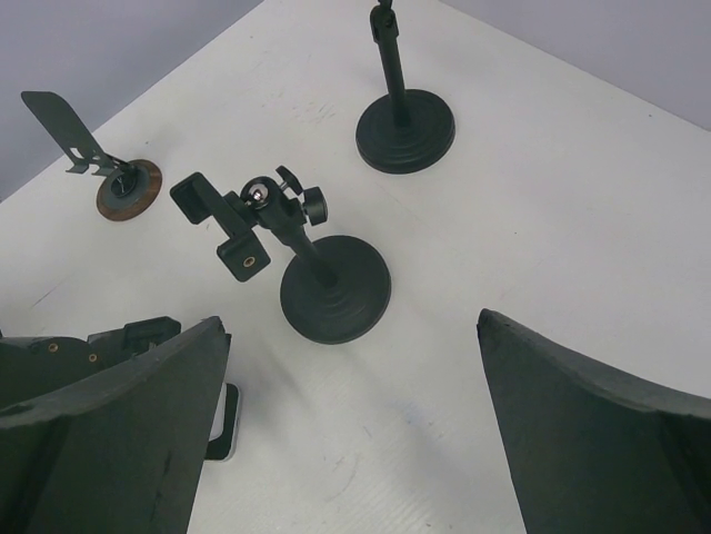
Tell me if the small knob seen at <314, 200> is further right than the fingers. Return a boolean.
false
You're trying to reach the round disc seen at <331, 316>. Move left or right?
left
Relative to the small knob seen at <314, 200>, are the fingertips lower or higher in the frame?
lower
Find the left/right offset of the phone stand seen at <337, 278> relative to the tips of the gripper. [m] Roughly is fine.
left by 0.02
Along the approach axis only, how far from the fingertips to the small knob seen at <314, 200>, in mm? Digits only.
151
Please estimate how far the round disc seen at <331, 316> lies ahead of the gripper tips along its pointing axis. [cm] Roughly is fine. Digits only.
15
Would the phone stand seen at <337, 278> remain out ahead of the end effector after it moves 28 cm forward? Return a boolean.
false
